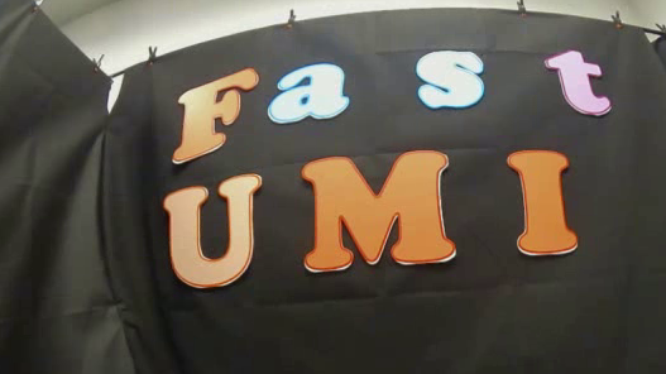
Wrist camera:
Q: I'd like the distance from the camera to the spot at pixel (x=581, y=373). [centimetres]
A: 82.5
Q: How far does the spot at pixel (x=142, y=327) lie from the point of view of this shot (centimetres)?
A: 118.3
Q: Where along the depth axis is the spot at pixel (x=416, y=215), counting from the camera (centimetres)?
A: 109.4
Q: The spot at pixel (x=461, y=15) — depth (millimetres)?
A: 1470
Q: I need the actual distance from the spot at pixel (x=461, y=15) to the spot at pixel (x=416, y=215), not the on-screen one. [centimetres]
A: 99.0
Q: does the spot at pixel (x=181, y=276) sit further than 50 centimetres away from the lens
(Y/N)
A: Y
